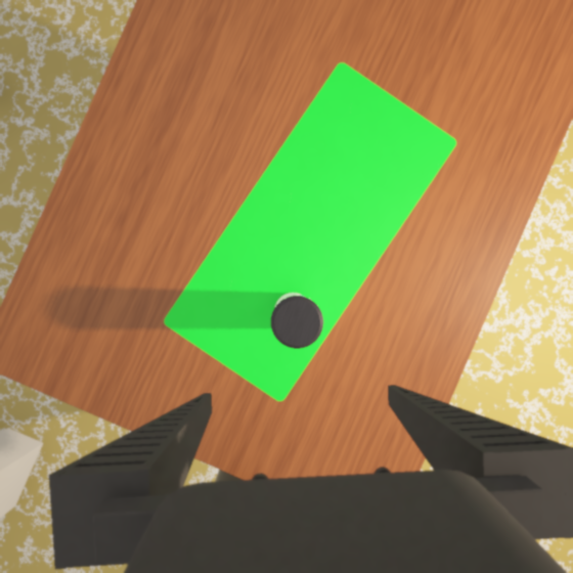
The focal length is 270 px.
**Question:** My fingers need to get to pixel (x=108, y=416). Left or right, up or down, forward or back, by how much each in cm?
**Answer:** 26 centimeters left / 14 centimeters down / 25 centimeters forward.

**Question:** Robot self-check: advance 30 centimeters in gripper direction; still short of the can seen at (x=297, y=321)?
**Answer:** No.

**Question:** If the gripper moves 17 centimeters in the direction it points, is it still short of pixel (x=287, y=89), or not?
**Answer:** Yes.

